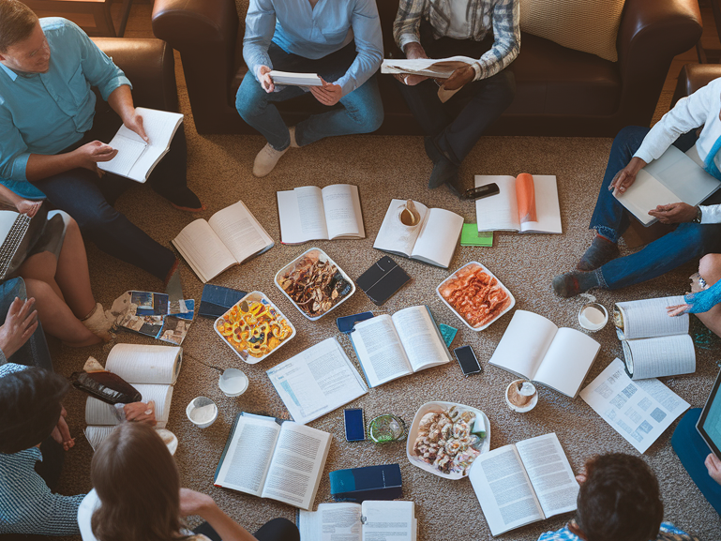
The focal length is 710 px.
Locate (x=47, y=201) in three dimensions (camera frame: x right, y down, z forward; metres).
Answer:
(-1.27, -0.28, 2.91)

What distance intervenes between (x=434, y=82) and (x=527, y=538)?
1976 mm

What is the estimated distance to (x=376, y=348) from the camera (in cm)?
288

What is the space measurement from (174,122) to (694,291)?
2.24 metres

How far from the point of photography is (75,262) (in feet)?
9.30

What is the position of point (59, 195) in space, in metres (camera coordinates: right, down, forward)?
(-1.23, -0.31, 2.94)

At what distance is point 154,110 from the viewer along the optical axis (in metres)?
3.11

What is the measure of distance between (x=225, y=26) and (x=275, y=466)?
6.12 ft

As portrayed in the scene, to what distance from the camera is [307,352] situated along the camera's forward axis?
2.90 metres

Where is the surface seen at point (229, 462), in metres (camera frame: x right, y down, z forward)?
(-0.49, 0.72, 2.63)

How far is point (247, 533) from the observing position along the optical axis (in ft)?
6.81

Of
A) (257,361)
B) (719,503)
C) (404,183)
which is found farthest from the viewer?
(404,183)

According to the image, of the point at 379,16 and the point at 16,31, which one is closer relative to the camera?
the point at 16,31

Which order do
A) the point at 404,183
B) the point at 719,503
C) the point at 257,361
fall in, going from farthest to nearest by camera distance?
the point at 404,183
the point at 257,361
the point at 719,503

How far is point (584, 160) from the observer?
3417 mm

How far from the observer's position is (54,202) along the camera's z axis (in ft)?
9.71

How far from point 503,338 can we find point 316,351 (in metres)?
0.77

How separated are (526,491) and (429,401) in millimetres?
492

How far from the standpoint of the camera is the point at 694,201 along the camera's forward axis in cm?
284

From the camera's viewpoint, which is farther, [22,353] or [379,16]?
[379,16]

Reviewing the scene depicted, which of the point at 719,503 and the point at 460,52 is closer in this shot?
the point at 719,503

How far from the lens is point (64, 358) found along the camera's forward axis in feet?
9.60

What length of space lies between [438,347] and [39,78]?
1.87 m
